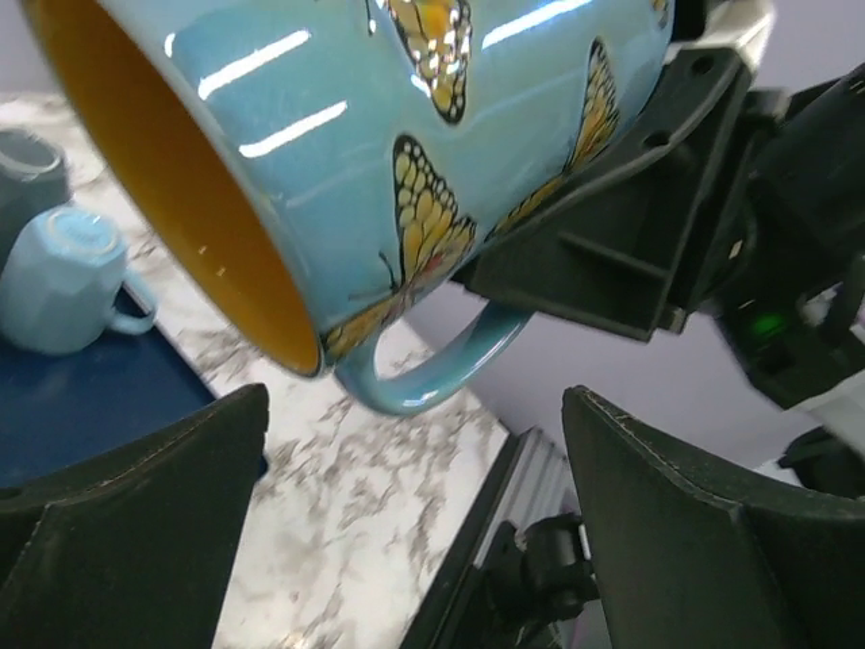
How far off is the teal handle at (403, 395) from the hand's fingertips?

Roughly 0.5 centimeters.

Report fingertip-to-mug at (64, 276) range.

It's 37.0 centimeters.

